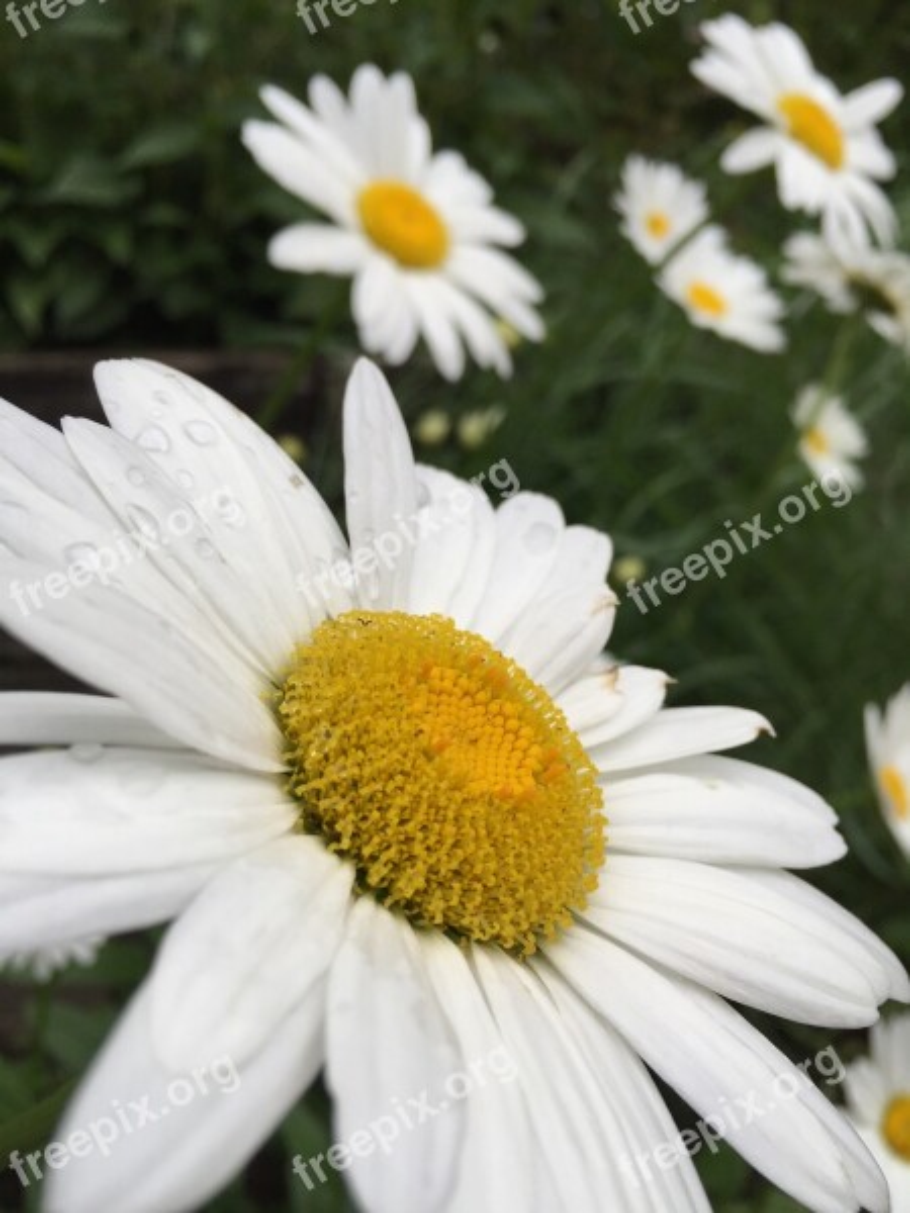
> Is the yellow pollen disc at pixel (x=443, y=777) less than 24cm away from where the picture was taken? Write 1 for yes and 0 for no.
1
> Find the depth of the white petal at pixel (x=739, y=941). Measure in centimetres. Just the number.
13.5
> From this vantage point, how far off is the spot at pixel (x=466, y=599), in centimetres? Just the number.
14.9
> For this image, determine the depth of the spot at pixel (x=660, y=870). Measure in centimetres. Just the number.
14.1
